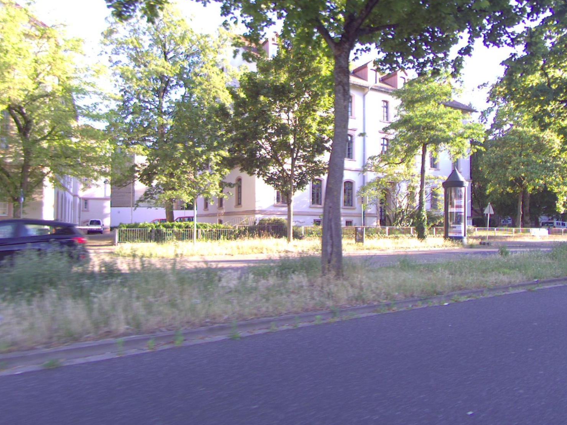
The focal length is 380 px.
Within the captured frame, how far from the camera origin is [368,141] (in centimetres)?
3533

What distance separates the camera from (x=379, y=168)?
2990cm

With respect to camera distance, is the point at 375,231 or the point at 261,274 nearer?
the point at 261,274

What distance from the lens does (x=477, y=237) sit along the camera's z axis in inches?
1163

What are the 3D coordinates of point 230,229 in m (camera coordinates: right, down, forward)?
(-3.52, 1.06, 25.04)

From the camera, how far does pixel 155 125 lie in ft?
94.8

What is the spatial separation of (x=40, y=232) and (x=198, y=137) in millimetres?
9088

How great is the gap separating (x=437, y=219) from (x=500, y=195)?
1494cm

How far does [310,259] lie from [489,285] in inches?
142

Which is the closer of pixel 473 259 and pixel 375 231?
pixel 473 259

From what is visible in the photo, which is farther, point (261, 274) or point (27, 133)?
point (27, 133)

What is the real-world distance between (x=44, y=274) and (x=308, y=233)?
2282cm

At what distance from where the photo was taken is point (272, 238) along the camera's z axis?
72.4 feet

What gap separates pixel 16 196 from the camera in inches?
781

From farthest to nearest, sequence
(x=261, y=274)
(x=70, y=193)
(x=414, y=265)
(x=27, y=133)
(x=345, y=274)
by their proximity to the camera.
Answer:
1. (x=70, y=193)
2. (x=27, y=133)
3. (x=414, y=265)
4. (x=261, y=274)
5. (x=345, y=274)

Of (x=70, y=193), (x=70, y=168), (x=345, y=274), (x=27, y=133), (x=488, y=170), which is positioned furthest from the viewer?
(x=70, y=193)

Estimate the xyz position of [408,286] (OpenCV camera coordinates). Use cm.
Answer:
(225, 127, 691)

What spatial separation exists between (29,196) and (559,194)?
49096 millimetres

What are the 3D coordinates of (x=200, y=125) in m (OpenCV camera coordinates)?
(-3.75, -3.80, 17.00)

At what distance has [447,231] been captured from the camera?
27894 millimetres

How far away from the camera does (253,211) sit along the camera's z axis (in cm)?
2971

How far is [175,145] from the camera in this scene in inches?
641

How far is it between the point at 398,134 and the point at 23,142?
2099cm
